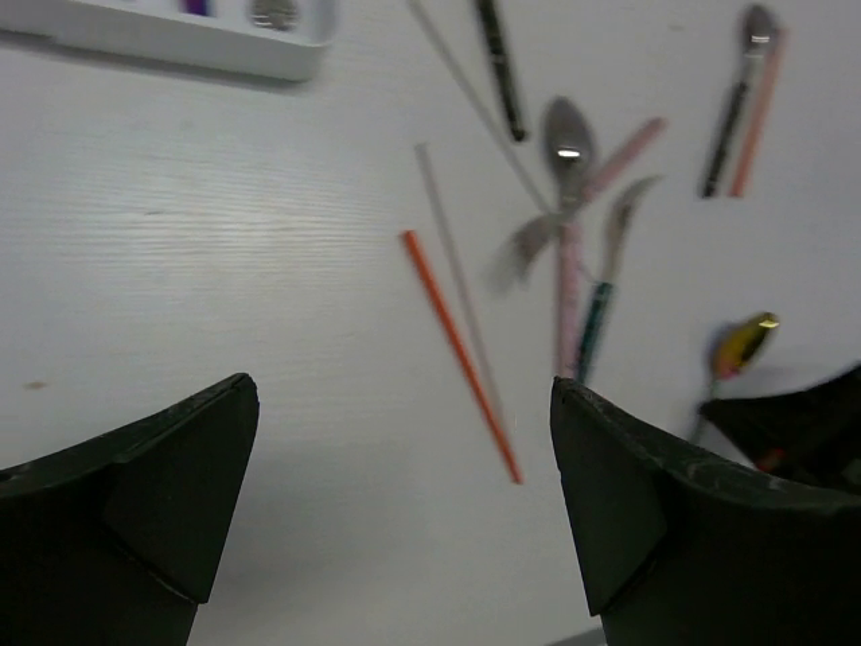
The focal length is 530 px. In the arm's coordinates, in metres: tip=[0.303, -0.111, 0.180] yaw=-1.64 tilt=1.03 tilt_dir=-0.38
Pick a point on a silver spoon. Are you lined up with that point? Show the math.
Silver spoon: pixel (568, 135)
Going straight down, the gripper lands at: (275, 376)
Offset right in the picture ≈ 0.201 m
Offset up in the picture ≈ 0.173 m
Picture right, in the arm's axes = (cos(yaw), sin(yaw)) = (cos(-1.64), sin(-1.64)) = (-0.069, -0.998)
Picture up, in the arm's axes = (-sin(yaw), cos(yaw)) = (0.998, -0.069)
Move = offset right × picture right + offset up × picture up = 0.201 × (-0.069, -0.998) + 0.173 × (0.998, -0.069) = (0.159, -0.213) m
New position = tip + move = (0.303, -0.111) + (0.159, -0.213) = (0.462, -0.324) m
Distance to move = √(0.159² + (-0.213)²) = 0.266 m
Lined up (within 0.02 m)? 0.266 ≥ 0.02, so no
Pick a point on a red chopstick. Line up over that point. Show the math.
Red chopstick: pixel (458, 350)
Going straight down, the gripper lands at: (275, 376)
Offset right in the picture ≈ 0.116 m
Offset up in the picture ≈ 0.016 m
Picture right, in the arm's axes = (cos(yaw), sin(yaw)) = (cos(-1.64), sin(-1.64)) = (-0.069, -0.998)
Picture up, in the arm's axes = (-sin(yaw), cos(yaw)) = (0.998, -0.069)
Move = offset right × picture right + offset up × picture up = 0.116 × (-0.069, -0.998) + 0.016 × (0.998, -0.069) = (0.008, -0.117) m
New position = tip + move = (0.303, -0.111) + (0.008, -0.117) = (0.311, -0.228) m
Distance to move = √(0.008² + (-0.117)²) = 0.117 m
Lined up before moving (within 0.02 m)? 0.117 ≥ 0.02, so no
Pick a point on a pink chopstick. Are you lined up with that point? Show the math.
Pink chopstick: pixel (623, 159)
Going straight down, the gripper lands at: (275, 376)
Offset right in the picture ≈ 0.261 m
Offset up in the picture ≈ 0.167 m
Picture right, in the arm's axes = (cos(yaw), sin(yaw)) = (cos(-1.64), sin(-1.64)) = (-0.069, -0.998)
Picture up, in the arm's axes = (-sin(yaw), cos(yaw)) = (0.998, -0.069)
Move = offset right × picture right + offset up × picture up = 0.261 × (-0.069, -0.998) + 0.167 × (0.998, -0.069) = (0.149, -0.272) m
New position = tip + move = (0.303, -0.111) + (0.149, -0.272) = (0.452, -0.383) m
Distance to move = √(0.149² + (-0.272)²) = 0.310 m
Lined up (within 0.02 m)? 0.310 ≥ 0.02, so no
